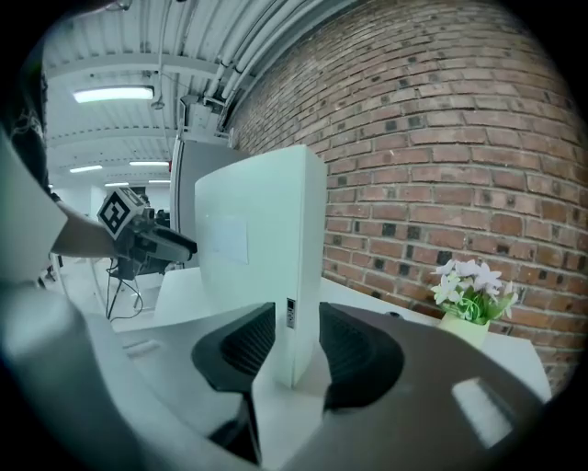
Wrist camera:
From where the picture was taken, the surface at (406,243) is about 35.7 cm away.
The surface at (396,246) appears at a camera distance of 38.2 cm.
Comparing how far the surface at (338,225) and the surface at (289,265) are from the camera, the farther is the surface at (338,225).
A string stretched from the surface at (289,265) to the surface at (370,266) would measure 43.4 cm.
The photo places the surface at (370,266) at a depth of 45.0 cm.
